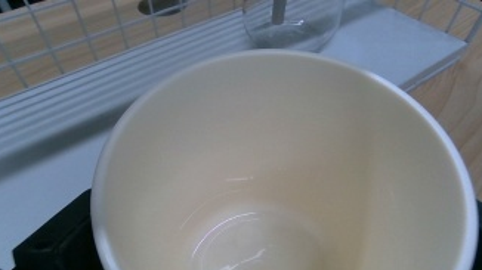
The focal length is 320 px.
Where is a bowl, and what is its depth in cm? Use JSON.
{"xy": [284, 202], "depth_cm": 13.6}
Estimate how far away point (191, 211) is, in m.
0.120
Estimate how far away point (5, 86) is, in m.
0.247
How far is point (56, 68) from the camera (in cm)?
25.9
